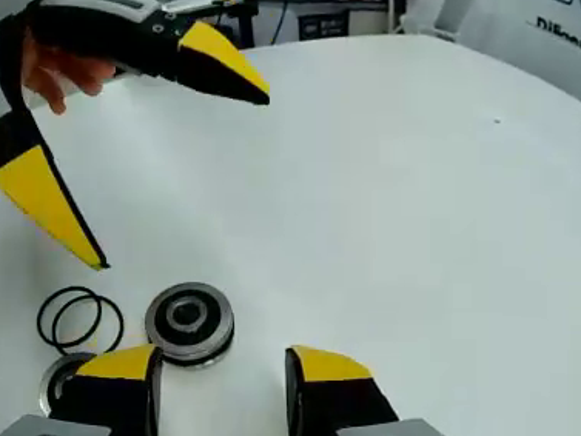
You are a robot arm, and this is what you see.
The camera sees the spot at (480, 319) at a depth of 16.3 cm.
Of the pair the spot at (305, 191) and the spot at (344, 333), the one farther out is the spot at (305, 191).
As for the spot at (231, 365) and the spot at (100, 435), the farther away is the spot at (231, 365).
In camera coordinates, the spot at (5, 373) has a depth of 11.1 cm.
In camera coordinates, the spot at (384, 387) has a depth of 13.7 cm.
